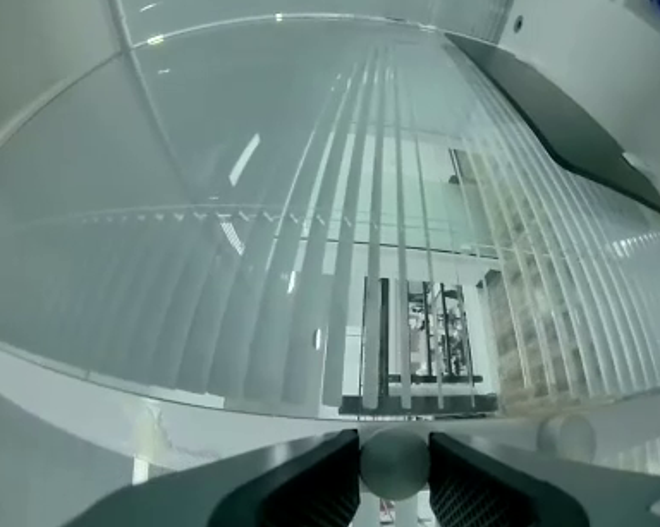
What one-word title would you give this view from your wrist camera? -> Blinds
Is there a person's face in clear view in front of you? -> No, there is no face in clear view.
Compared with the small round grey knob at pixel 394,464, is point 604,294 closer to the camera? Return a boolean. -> false
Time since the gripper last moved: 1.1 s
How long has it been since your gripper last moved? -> 1.1 seconds
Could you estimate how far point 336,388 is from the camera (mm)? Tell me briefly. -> 132 millimetres from the camera.
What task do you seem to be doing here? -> Gripping a small round knob
